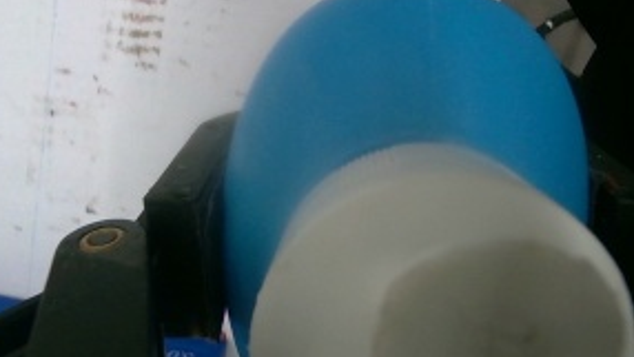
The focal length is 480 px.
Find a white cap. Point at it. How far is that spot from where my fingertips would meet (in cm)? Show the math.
Where the fingertips would meet: at (374, 145), depth: about 11.4 cm
White cap: at (442, 278), depth: about 5.0 cm
Forward = object depth - fingertip depth = 5.0 - 11.4 = -6.4 cm
Right of the fingertips: about 0.2 cm
Down from the fingertips: about 1.0 cm
Total distance = sqrt(forward^2 + right^2 + down^2) = sqrt((-6.4)^2 + 0.2^2 + 1.0^2) = 6.5 cm
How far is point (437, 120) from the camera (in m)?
0.068
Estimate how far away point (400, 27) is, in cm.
7.8
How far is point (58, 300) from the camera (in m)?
0.059
